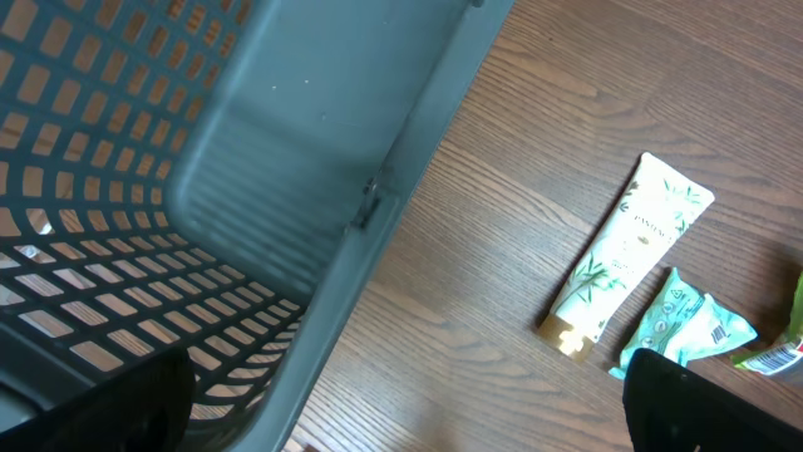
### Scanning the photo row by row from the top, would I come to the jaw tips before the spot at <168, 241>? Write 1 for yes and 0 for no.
0.

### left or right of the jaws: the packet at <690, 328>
Right, as far as I can tell.

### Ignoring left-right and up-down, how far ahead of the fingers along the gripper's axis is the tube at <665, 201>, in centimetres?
It's 29.2 centimetres.

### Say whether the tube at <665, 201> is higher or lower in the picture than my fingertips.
In the picture, the tube at <665, 201> appears higher than the fingertips.

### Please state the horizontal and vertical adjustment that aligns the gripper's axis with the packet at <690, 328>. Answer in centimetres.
It's 26.1 centimetres to the right and 17.1 centimetres down.

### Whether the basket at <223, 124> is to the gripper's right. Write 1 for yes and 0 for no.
0

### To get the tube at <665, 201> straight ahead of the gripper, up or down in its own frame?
To aim directly at the tube at <665, 201>, the end effector must shift, in its own frame, down.

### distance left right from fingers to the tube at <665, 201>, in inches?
Roughly 10.0 inches to the right.

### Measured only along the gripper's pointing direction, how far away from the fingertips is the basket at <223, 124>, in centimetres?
I'd say 39.7 centimetres.

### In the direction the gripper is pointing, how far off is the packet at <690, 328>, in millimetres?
Approximately 219 millimetres.

